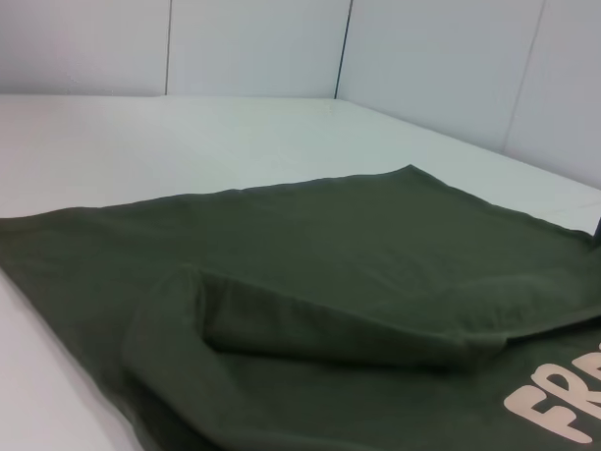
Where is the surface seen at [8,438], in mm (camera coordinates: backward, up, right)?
(-260, -93, -127)

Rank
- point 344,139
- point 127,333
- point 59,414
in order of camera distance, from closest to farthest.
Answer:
point 59,414 → point 127,333 → point 344,139

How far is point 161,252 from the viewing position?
452 mm

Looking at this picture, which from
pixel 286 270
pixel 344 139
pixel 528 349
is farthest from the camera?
pixel 344 139

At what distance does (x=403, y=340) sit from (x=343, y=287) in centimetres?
10.5

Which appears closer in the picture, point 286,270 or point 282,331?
point 282,331

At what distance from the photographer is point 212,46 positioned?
3.344 feet

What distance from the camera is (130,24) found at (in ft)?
3.003

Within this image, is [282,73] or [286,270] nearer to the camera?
[286,270]

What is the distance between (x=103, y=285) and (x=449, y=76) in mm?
820

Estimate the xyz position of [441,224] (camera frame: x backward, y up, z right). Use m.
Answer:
(-0.609, 0.001, 0.143)

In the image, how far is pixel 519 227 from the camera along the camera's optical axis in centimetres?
62.6

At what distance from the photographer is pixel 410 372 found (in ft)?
1.135

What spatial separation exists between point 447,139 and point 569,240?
0.460 metres

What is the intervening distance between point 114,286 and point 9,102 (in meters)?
0.525

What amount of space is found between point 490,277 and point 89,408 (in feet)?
1.062

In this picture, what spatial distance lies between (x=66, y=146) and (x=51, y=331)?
0.376m

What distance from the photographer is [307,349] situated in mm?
341

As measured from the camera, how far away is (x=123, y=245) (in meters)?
0.453

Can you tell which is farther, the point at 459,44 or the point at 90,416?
the point at 459,44

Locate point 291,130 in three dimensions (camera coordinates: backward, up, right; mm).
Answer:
(-909, 145, -14)

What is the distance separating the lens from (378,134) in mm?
984

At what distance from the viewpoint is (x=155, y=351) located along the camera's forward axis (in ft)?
1.044
